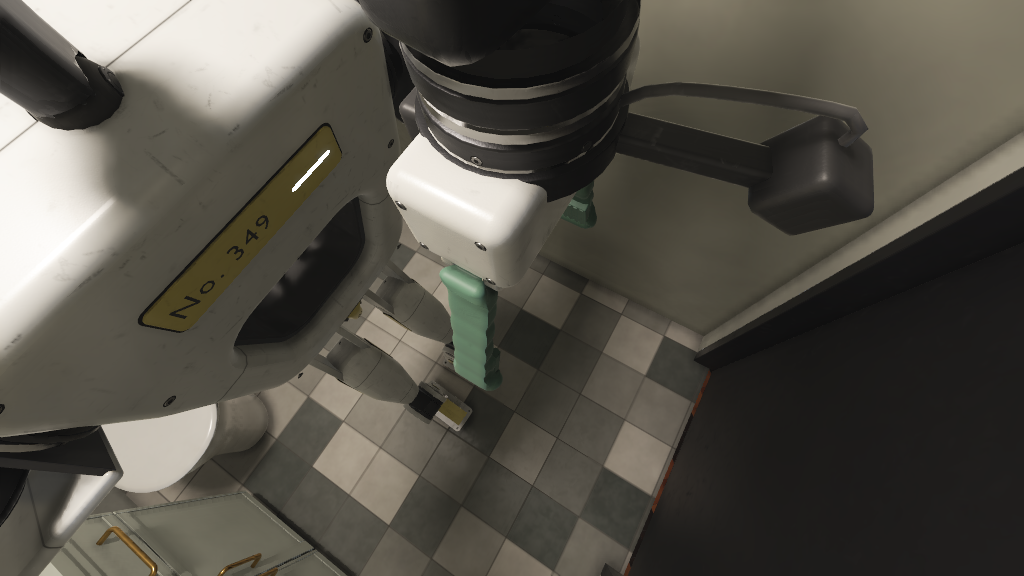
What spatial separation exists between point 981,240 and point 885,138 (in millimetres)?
216

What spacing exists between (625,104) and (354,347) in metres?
0.876

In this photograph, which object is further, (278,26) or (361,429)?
(361,429)

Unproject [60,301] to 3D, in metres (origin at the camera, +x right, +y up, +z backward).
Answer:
(-0.261, -0.008, -0.224)

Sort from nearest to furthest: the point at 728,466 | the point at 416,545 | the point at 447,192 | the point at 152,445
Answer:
the point at 447,192, the point at 728,466, the point at 152,445, the point at 416,545

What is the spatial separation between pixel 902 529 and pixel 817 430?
0.942 ft

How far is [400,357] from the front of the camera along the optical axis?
1.717 m

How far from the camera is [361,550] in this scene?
1.452m

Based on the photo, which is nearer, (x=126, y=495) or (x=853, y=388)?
(x=853, y=388)

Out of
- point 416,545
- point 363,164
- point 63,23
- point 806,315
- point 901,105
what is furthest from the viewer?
point 416,545

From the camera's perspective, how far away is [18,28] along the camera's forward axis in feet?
0.651

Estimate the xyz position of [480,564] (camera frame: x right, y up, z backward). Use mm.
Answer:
(-115, -1006, -1413)

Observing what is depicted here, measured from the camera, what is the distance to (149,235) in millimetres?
248

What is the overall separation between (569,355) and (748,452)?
2.525 ft

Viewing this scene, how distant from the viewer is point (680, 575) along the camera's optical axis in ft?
3.370

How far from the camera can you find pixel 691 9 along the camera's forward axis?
0.666 meters

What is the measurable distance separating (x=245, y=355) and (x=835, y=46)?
0.956m

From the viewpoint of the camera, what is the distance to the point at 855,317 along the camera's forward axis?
872mm

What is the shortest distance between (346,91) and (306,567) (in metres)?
1.509

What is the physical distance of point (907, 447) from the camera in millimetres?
589

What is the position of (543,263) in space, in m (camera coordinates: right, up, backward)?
(0.150, 0.116, -1.845)

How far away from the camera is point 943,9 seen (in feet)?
1.683

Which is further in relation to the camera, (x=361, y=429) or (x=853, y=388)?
(x=361, y=429)
